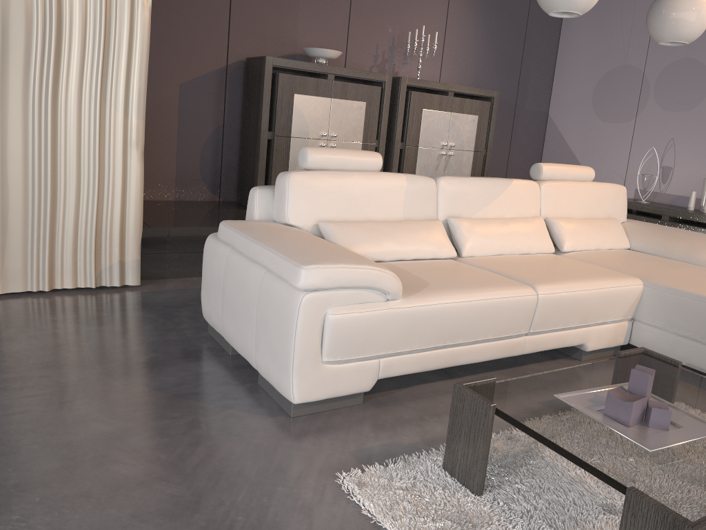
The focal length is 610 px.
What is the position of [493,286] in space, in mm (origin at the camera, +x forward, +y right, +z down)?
(2407, 556, 202)

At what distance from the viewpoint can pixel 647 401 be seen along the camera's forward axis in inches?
64.0

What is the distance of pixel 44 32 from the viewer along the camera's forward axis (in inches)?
111

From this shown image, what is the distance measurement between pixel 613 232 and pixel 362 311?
212 centimetres

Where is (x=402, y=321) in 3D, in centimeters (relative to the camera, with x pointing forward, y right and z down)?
(212, 17, 30)

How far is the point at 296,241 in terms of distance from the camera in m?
2.21

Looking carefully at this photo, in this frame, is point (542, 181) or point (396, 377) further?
point (542, 181)

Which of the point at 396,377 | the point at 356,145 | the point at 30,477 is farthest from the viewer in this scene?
the point at 356,145

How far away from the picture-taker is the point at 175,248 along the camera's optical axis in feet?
11.5

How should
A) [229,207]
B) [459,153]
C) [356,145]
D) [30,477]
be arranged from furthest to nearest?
[459,153] > [356,145] > [229,207] > [30,477]

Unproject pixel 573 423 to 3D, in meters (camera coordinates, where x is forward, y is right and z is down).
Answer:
(1.58, 0.57, 0.49)

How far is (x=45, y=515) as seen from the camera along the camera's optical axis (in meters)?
1.45

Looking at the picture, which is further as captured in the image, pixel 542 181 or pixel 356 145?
pixel 356 145

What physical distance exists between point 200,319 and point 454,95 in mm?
3498

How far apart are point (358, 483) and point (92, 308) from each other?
5.84 ft

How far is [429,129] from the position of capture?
5039mm

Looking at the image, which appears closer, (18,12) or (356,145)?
(18,12)

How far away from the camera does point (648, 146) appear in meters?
5.40

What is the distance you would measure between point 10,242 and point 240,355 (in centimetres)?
133

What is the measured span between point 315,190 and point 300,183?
0.07 m

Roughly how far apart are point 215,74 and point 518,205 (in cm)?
243

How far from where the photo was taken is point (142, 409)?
1.99 metres

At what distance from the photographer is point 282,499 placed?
159 cm
